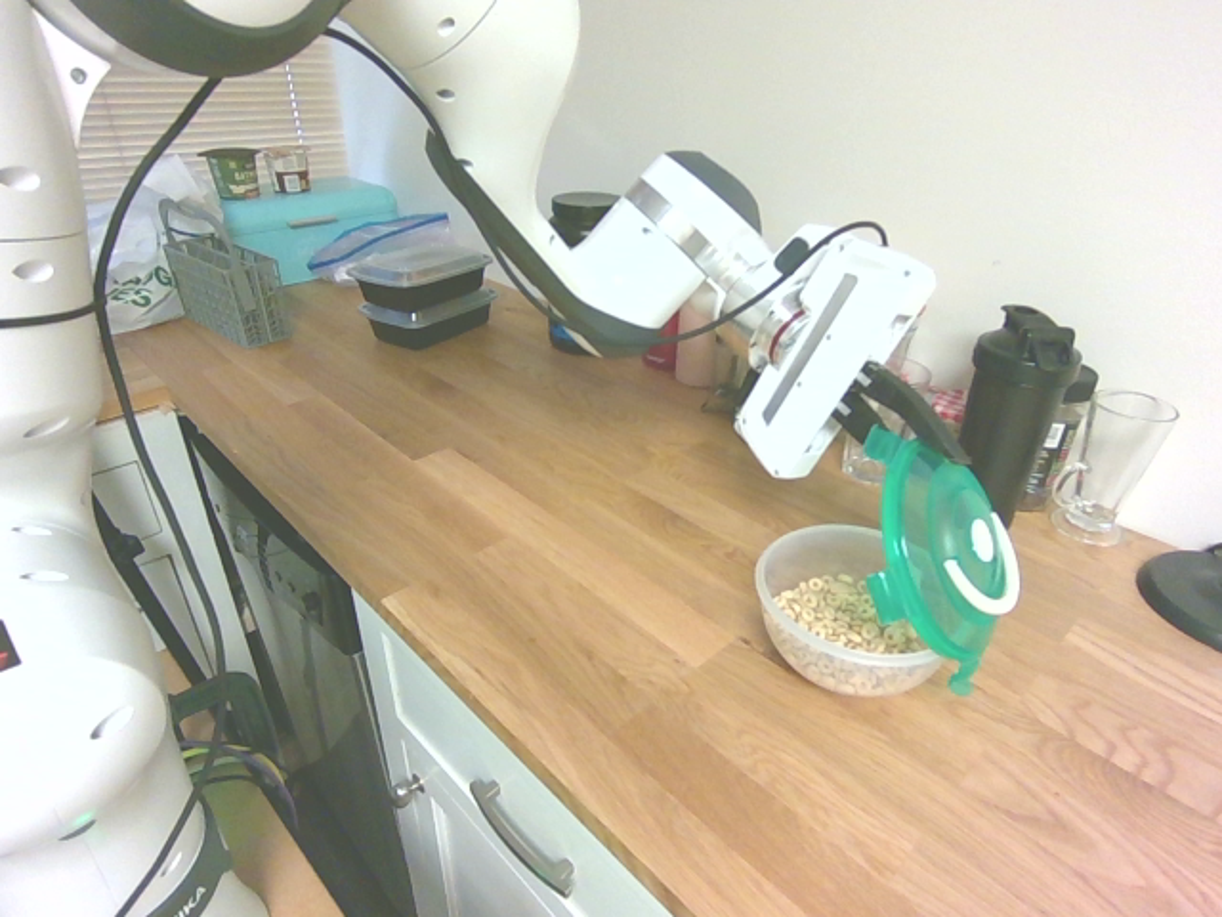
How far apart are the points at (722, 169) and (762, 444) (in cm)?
22.3
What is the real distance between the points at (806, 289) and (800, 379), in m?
0.071
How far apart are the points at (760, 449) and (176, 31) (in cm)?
49.1
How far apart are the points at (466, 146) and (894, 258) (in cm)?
30.1
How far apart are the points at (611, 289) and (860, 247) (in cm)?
18.6
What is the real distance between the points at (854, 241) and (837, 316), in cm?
5.5
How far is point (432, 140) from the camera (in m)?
0.463
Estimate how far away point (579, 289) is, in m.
0.562
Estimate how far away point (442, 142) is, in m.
0.455
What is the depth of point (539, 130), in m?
0.446
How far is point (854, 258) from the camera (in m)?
0.553
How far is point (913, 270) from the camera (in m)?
0.523
